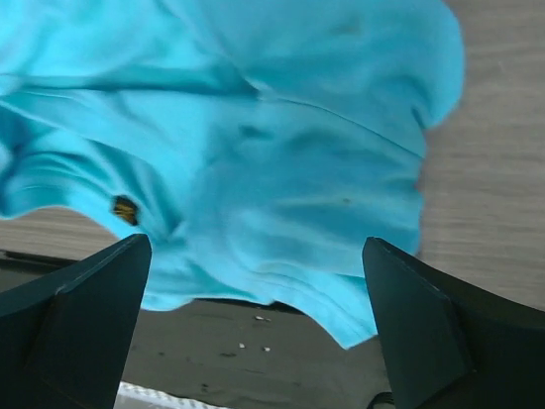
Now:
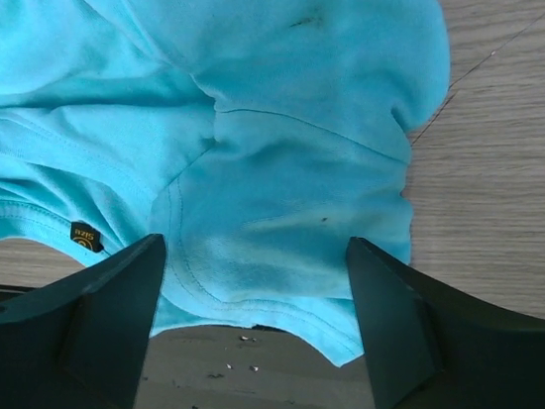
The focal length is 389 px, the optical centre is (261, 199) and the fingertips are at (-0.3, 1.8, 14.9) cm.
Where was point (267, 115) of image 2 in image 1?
[304, 106]
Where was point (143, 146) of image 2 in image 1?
[189, 129]
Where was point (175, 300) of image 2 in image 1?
[209, 267]
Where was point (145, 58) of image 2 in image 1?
[201, 51]
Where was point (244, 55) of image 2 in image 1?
[288, 54]
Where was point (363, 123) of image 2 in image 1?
[386, 119]
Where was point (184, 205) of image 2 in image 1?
[222, 184]
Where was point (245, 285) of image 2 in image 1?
[272, 255]
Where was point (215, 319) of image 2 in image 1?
[239, 291]
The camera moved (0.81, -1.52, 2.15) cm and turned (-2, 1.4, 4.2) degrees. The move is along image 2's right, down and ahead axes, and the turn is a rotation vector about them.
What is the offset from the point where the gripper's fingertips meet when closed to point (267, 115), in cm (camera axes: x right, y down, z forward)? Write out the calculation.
In image 1: (304, 106)
Lens distortion: small
Without the rotation = (304, 106) rotated by (2, -1.4, -4.2) degrees = (287, 89)
Disparity in y = 89 - 115 = -26 px
Pixels from centre = 89 - 199 = -110 px
Depth = (focal length · move down - pixels from centre · move ahead) / disparity = (389 · (-1.52) - (-110) · 2.15) / (-26) = (-591.28 - (-236.5)) / (-26) = -354.78 / (-26) = 13.6 cm
Right of the camera = (x - centre x) · depth / focal length = (267 - 261) · 13.6 / 389 = 0.2 cm
Down from the camera = (y - centre y) · depth / focal length = (115 - 199) · 13.6 / 389 = -2.9 cm
From the fingertips = (right, down, depth) - fingertips = (0.2, -2.9, 13.6) - (-0.3, 1.8, 14.9) = (0.5, -4.7, -1.3) cm
Would the fingertips close on that exact spot? no
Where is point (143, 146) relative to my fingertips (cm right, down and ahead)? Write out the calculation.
In image 1: (189, 129)
Lens distortion: small
Without the rotation = (189, 129) rotated by (2, -1.4, -4.2) degrees = (173, 120)
Disparity in x = 173 - 143 = 30 px
Pixels from centre = 173 - 261 = -88 px
Depth = (focal length · move right - pixels from centre · move ahead) / disparity = (389 · 0.81 - (-88) · 2.15) / 30 = (315.09 - (-189.2)) / 30 = 504.29 / 30 = 16.8 cm
Right of the camera = (x - centre x) · depth / focal length = (143 - 261) · 16.8 / 389 = -5.1 cm
Down from the camera = (y - centre y) · depth / focal length = (146 - 199) · 16.8 / 389 = -2.3 cm
From the fingertips = (right, down, depth) - fingertips = (-5.1, -2.3, 16.8) - (-0.3, 1.8, 14.9) = (-4.8, -4.1, 1.9) cm
Would the fingertips close on that exact spot? no
